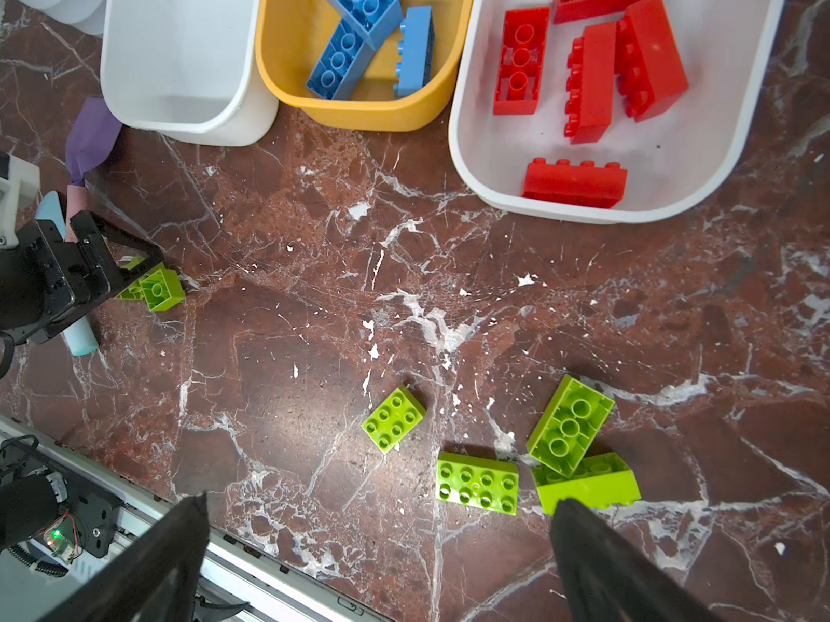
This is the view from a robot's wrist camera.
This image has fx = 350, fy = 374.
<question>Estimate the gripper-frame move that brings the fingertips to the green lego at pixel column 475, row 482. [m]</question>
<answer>Right by 0.084 metres, down by 0.153 metres, forward by 0.132 metres</answer>
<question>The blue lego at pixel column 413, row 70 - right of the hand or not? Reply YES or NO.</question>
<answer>YES</answer>
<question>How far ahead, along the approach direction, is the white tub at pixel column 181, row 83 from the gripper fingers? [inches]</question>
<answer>Approx. 15.0 inches</answer>
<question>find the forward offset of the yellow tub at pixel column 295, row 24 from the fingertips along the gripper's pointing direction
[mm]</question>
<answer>Approx. 323 millimetres</answer>
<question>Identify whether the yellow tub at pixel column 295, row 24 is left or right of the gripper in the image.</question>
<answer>Left</answer>
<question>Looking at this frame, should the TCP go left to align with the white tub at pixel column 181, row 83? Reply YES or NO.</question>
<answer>YES</answer>
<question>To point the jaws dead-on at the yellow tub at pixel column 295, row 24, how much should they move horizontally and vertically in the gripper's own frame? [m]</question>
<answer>Left by 0.064 metres, up by 0.161 metres</answer>
